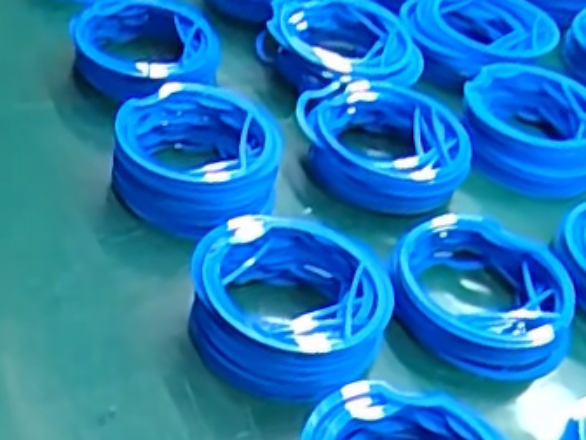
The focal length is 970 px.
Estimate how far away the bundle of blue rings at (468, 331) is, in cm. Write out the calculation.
Edge pixels: (395, 296), (575, 296)
Actual size ≈ 9.9 cm
Apparent size = 575 - 395 = 180 px
Depth = focal length * actual size / apparent size = 970 * 9.9 / 180 = 53.4 cm
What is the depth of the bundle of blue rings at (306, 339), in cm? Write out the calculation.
Edge pixels: (189, 308), (393, 307)
Actual size ≈ 10.6 cm
Apparent size = sqrt((393 - 189)^2 + (308 - 307)^2) = 204 px
Depth = focal length * actual size / apparent size = 970 * 10.6 / 204 = 50.4 cm
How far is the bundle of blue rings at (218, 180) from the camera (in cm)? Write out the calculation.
Edge pixels: (112, 158), (282, 158)
Actual size ≈ 10.4 cm
Apparent size = 282 - 112 = 170 px
Depth = focal length * actual size / apparent size = 970 * 10.4 / 170 = 59.3 cm
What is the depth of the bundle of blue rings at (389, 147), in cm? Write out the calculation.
Edge pixels: (305, 157), (472, 156)
Actual size ≈ 10.8 cm
Apparent size = sqrt((472 - 305)^2 + (157 - 156)^2) = 167 px
Depth = focal length * actual size / apparent size = 970 * 10.8 / 167 = 62.7 cm
